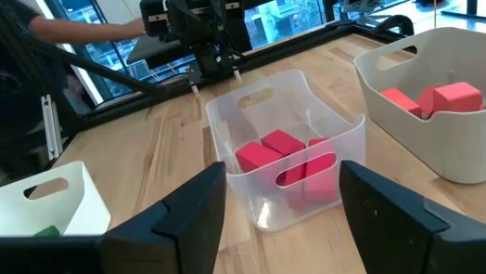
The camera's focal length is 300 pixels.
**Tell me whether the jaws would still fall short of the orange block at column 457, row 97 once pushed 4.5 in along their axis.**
yes

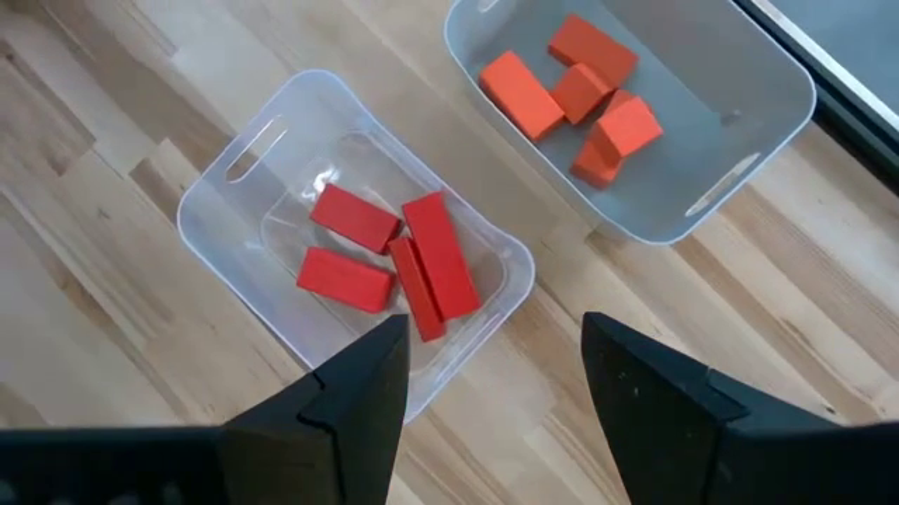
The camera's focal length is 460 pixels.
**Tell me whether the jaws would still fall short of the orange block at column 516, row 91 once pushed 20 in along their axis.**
no

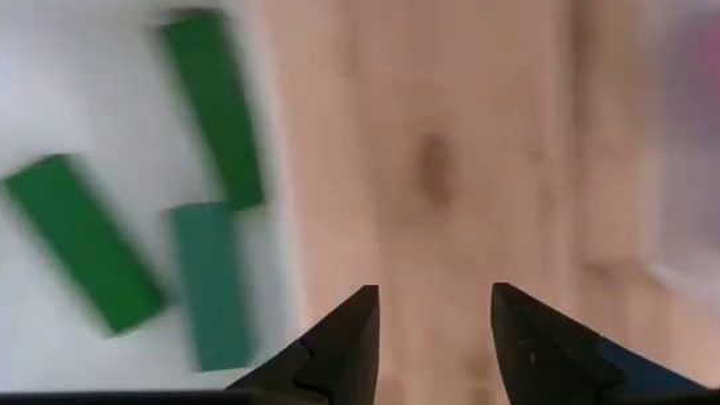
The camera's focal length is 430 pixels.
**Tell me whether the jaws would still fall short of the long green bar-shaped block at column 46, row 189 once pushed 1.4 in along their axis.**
yes

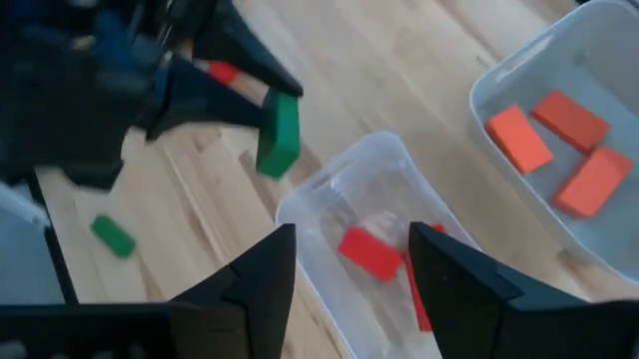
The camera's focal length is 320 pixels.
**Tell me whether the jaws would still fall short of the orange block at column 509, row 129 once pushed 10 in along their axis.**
no

